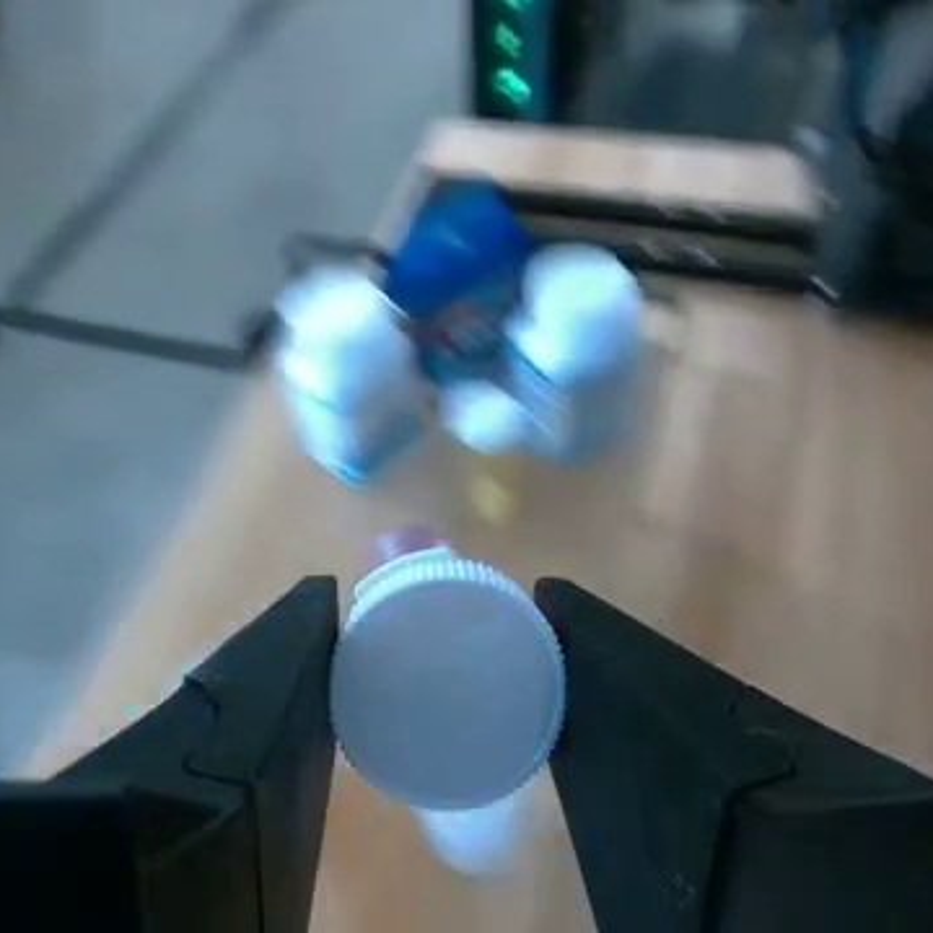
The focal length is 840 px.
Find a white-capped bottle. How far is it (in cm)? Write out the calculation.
Pixel: (348, 371)
Opposite edges: (287, 392), (414, 355)
Span in the image = √((414 - 287)² + (392 - 355)²) = 132 px
Actual span ≈ 5.7 cm
Distance = focal length · actual span / span in the image = 840 · 5.7 / 132 = 36.3 cm
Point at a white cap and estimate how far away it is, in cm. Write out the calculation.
Pixel: (447, 695)
Opposite edges: (409, 801), (490, 568)
Span in the image = √((490 - 409)² + (801 - 568)²) = 247 px
Actual span ≈ 2.6 cm
Distance = focal length · actual span / span in the image = 840 · 2.6 / 247 = 8.8 cm
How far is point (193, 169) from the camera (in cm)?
236.9
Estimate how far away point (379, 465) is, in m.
0.391
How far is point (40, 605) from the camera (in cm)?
153.7
